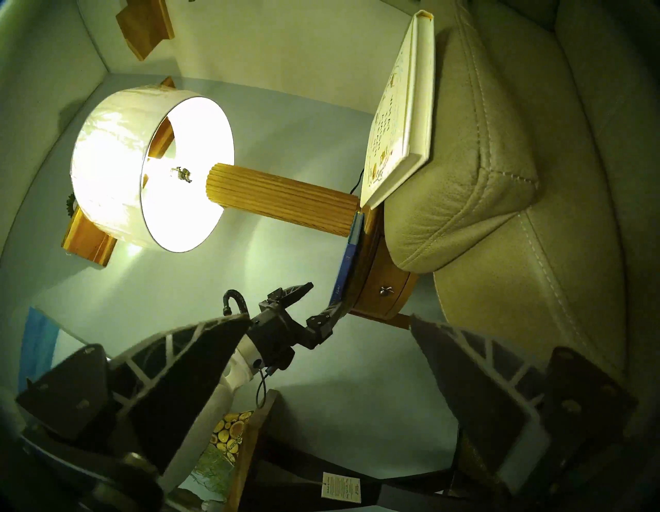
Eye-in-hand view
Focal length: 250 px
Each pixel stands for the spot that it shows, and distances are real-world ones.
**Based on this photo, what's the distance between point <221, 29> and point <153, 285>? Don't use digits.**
one hundred twenty-one centimetres

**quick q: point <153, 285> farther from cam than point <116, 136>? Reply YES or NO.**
YES

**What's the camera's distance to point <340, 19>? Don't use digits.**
eighty-eight centimetres

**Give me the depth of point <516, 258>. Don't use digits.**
fifteen centimetres

